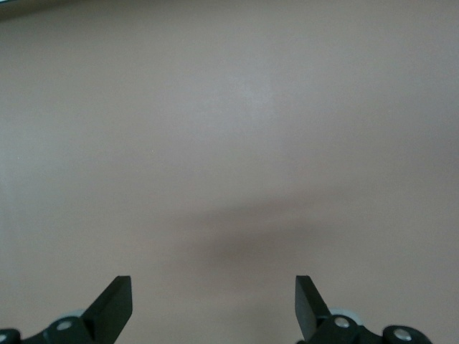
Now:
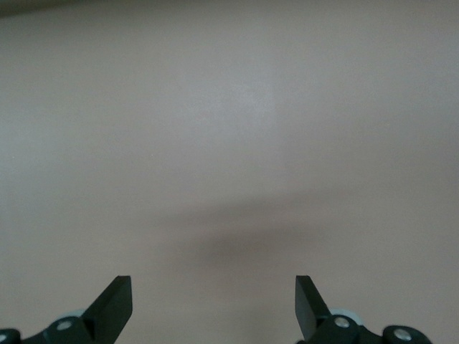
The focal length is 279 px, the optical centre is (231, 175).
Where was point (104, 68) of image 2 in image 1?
[102, 65]
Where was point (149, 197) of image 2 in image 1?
[151, 192]
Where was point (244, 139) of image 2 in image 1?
[244, 130]
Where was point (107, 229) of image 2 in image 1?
[110, 225]
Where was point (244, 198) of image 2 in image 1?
[246, 190]
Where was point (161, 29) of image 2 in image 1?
[157, 24]
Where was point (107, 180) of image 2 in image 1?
[109, 176]
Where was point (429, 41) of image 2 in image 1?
[431, 23]
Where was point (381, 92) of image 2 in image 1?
[382, 78]
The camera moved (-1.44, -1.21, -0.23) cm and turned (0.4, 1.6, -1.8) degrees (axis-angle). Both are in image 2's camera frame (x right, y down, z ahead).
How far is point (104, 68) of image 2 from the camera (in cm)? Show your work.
Match in image 1: (102, 65)
Lens distortion: small
With the camera's turn undone = (102, 65) rotated by (-0.4, -1.6, 1.8) degrees = (96, 62)
Disparity in x = 96 - 104 = -8 px, too small to triangulate
Estimated depth: about 56.9 cm
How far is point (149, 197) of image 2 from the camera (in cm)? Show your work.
Match in image 1: (151, 192)
Lens distortion: small
With the camera's turn undone = (151, 192) rotated by (-0.4, -1.6, 1.8) degrees = (142, 191)
Disparity in x = 142 - 149 = -7 px, too small to triangulate
Estimated depth: about 59.6 cm
